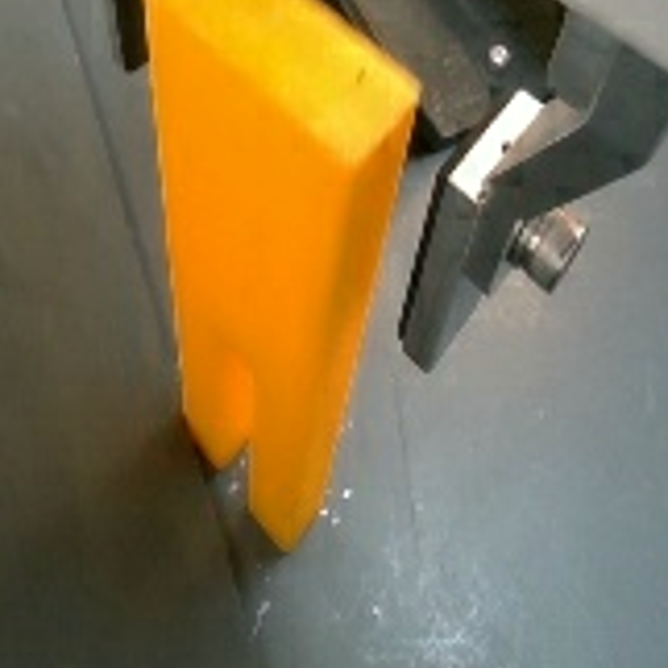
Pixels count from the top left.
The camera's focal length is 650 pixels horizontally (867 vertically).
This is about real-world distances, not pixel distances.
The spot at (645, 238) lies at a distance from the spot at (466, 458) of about 4.9 in.
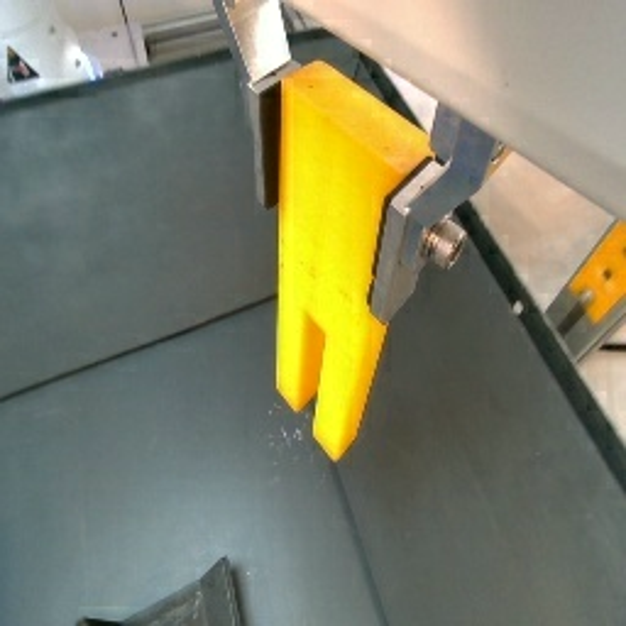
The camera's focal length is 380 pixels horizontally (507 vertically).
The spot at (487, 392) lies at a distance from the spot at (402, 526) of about 4.6 in.
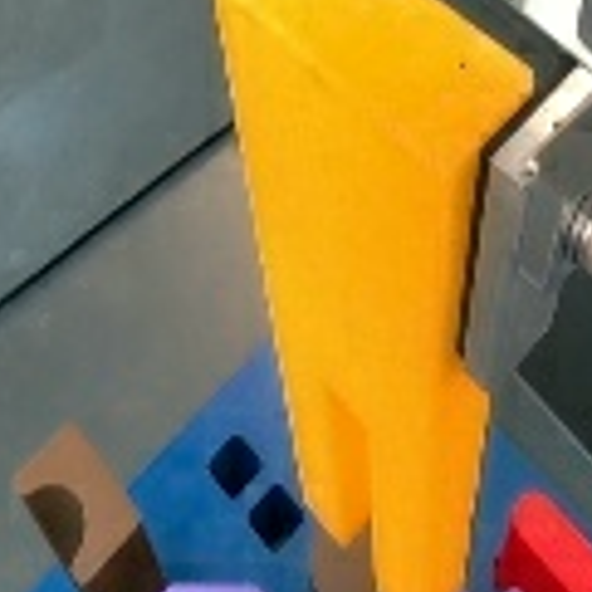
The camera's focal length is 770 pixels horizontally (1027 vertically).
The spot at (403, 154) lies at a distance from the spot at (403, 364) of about 1.6 in.
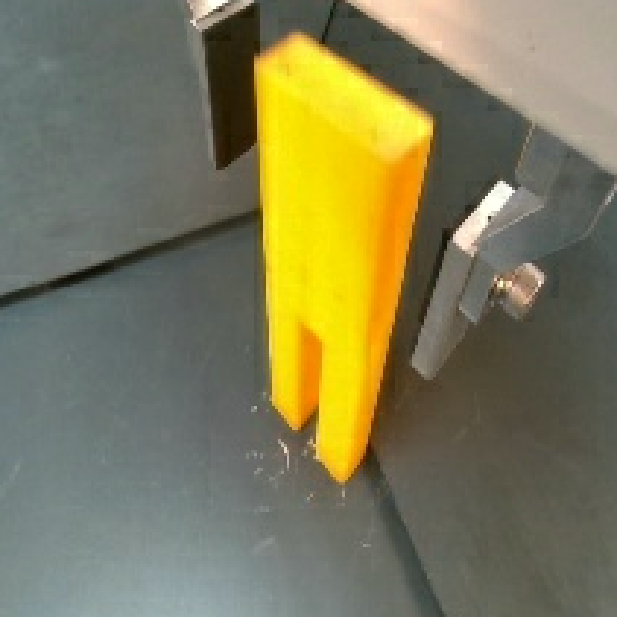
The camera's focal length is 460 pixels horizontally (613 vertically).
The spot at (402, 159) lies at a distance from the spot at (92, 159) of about 9.1 in.
